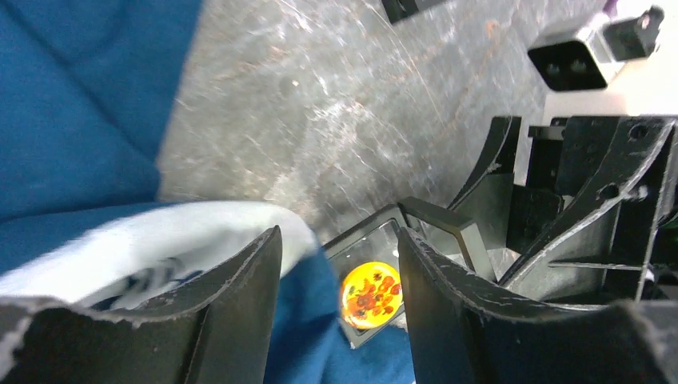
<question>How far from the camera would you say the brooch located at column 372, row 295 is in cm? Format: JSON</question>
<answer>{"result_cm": 21.3}</answer>
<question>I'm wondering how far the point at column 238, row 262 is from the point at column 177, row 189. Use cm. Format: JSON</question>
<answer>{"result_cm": 10.9}</answer>
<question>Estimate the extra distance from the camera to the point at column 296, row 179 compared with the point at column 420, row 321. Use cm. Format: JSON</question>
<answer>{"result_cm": 12.2}</answer>
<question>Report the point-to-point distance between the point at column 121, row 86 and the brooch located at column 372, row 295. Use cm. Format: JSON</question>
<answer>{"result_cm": 17.8}</answer>
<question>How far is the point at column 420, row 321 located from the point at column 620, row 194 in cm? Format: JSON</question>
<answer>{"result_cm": 13.4}</answer>
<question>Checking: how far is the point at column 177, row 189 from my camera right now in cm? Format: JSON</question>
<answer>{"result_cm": 19.0}</answer>
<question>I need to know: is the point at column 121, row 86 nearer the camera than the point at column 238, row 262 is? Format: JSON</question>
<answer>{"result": false}</answer>
